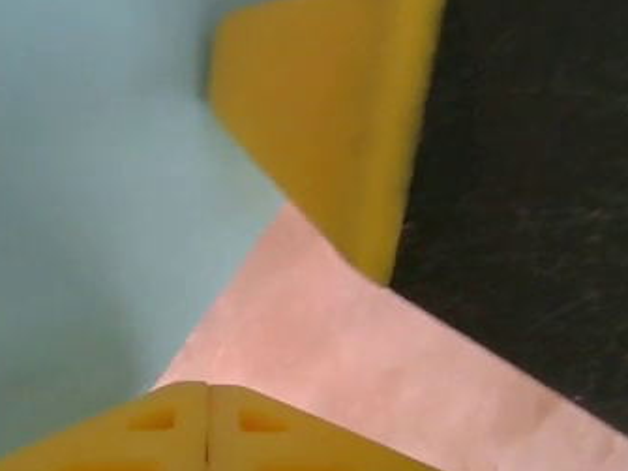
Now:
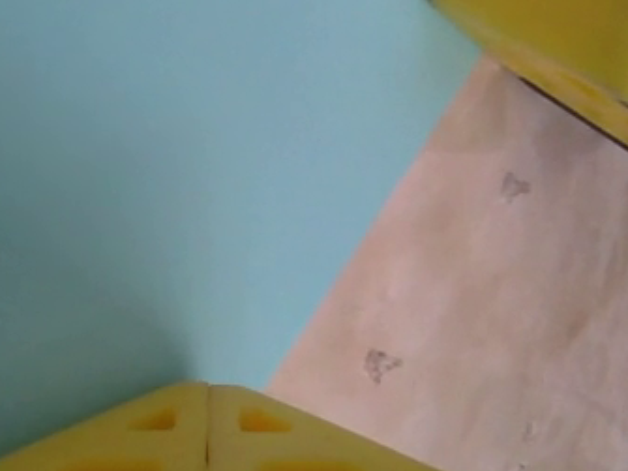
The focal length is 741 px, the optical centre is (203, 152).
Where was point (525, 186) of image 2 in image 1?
hidden
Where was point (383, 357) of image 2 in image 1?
out of view
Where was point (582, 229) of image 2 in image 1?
hidden
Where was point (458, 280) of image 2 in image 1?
[325, 388]
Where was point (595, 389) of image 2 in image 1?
[598, 463]
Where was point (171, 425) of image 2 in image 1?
on the gripper
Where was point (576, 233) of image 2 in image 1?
hidden
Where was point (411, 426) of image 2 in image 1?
out of view
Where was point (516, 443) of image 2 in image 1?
out of view
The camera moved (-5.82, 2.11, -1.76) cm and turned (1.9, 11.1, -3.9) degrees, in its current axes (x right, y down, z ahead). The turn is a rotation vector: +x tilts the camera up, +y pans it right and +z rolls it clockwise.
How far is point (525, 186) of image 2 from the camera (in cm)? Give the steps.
Match in image 1: hidden, so can't triangulate
Estimated depth ≈ 16.3 cm
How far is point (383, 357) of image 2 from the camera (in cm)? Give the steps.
Match in image 1: out of view, so can't triangulate
Estimated depth ≈ 13.4 cm
